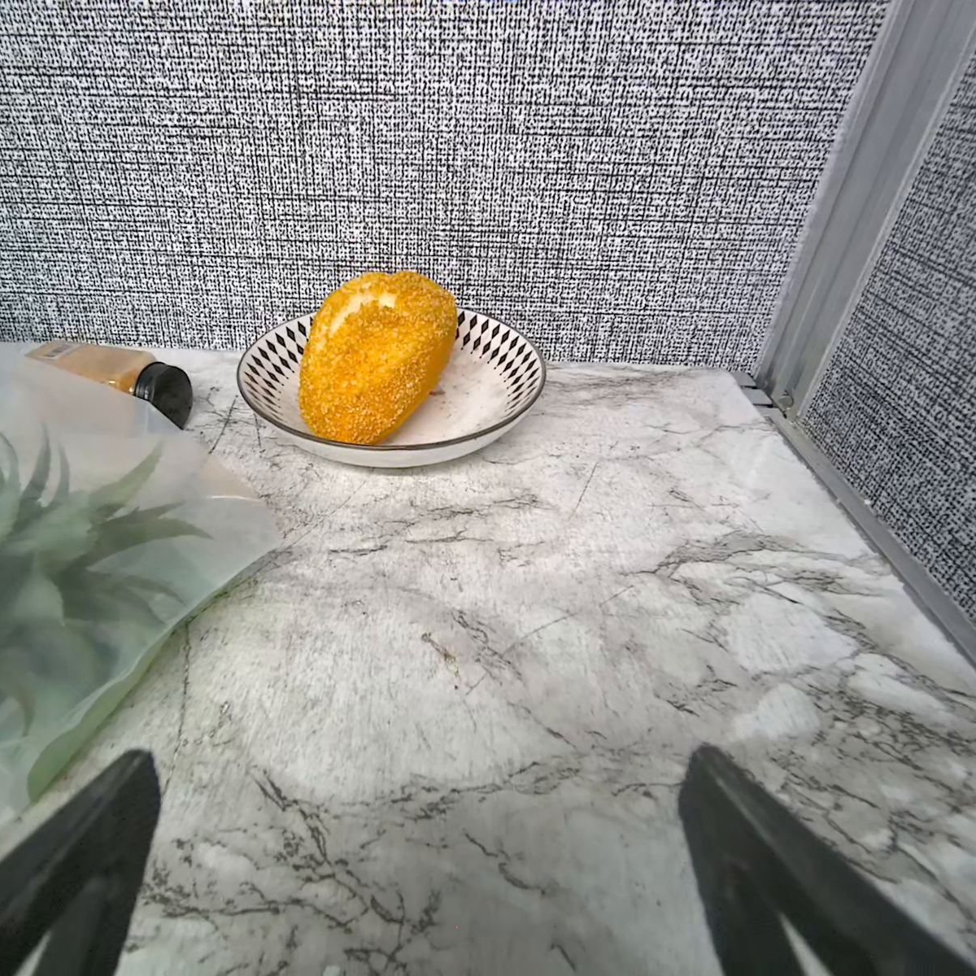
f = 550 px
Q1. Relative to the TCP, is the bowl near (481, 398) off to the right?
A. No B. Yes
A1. B

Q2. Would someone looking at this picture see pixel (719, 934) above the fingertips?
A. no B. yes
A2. A

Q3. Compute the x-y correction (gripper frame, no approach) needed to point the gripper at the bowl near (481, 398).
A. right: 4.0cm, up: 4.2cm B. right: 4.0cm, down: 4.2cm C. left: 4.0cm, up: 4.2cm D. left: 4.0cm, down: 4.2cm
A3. B

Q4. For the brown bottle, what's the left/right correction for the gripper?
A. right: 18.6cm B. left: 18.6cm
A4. B

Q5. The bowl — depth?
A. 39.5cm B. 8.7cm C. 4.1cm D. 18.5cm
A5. A

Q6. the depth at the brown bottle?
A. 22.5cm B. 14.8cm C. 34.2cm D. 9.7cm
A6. C

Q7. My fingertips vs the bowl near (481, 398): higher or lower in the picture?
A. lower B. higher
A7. A

